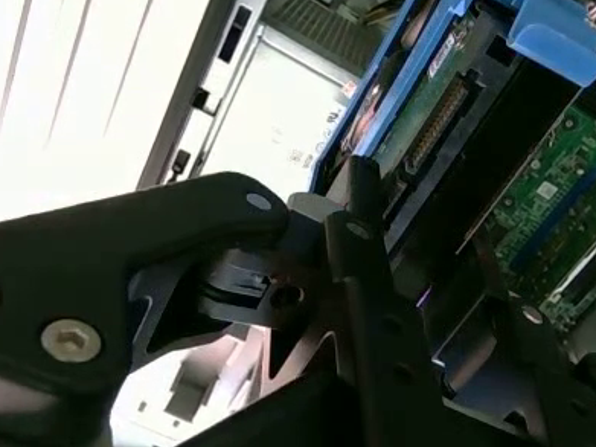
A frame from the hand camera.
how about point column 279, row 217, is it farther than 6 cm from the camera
Yep

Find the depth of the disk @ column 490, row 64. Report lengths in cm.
About 12.2 cm

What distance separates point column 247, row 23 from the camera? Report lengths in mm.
About 281 mm

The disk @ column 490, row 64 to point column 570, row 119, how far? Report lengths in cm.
About 34.3 cm

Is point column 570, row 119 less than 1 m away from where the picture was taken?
Yep

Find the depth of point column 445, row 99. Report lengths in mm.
About 133 mm

